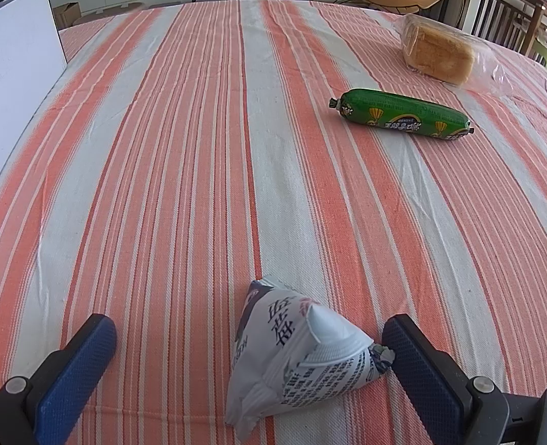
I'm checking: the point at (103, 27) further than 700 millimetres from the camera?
No.

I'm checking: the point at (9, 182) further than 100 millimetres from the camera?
Yes.

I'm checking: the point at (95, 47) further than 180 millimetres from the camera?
Yes.

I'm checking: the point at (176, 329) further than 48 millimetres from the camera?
Yes.

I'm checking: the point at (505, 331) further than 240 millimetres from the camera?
No.

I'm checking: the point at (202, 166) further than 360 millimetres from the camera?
No.

